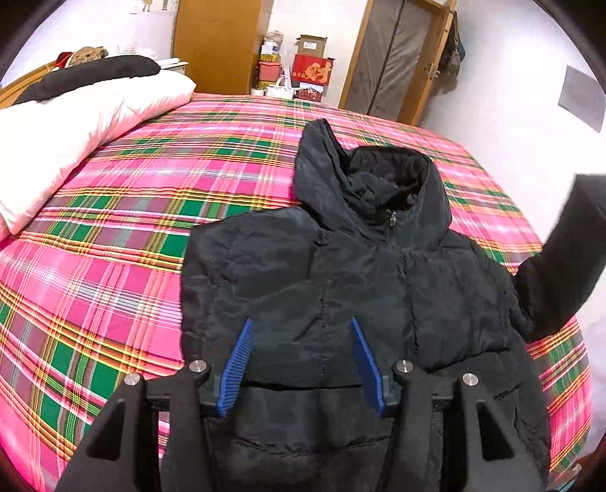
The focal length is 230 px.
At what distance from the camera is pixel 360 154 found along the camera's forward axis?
419 millimetres

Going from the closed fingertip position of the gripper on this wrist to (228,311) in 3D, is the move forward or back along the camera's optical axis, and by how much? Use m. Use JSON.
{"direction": "forward", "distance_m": 0.048}

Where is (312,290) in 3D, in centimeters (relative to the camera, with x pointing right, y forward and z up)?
(1.2, 20.7, -2.8)

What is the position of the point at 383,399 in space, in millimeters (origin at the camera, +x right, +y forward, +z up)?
(27, 62, -45)

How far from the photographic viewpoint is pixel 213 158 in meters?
0.429

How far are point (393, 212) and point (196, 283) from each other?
26.7 cm

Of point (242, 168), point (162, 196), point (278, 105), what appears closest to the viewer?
point (162, 196)

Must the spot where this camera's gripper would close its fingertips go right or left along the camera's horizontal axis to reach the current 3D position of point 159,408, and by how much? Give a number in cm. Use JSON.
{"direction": "left", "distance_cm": 5.0}

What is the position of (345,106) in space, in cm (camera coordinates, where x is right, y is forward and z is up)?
(55.9, 236.2, 185.8)

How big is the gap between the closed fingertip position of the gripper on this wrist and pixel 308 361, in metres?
0.059

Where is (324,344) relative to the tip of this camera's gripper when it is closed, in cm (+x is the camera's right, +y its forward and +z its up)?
(2.0, 4.9, -3.4)

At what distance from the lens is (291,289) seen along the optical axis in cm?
20.3

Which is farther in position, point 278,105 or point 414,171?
point 278,105

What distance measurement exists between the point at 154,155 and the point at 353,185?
1.430 feet

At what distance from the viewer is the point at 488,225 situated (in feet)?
1.495

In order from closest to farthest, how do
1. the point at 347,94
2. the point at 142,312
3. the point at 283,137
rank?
1. the point at 142,312
2. the point at 283,137
3. the point at 347,94

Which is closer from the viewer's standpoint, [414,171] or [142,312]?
[142,312]

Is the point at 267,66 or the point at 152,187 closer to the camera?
the point at 152,187

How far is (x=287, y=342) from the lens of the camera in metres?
0.173

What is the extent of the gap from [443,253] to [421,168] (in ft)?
0.555

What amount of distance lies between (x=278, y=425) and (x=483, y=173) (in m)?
1.020

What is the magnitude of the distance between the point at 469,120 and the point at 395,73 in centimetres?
127.7

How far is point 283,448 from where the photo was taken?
0.126 meters

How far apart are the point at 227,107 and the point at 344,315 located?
2.890ft

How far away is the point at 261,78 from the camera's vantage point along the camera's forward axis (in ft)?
5.712

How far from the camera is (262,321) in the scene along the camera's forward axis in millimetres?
178

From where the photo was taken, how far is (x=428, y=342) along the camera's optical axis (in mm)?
190
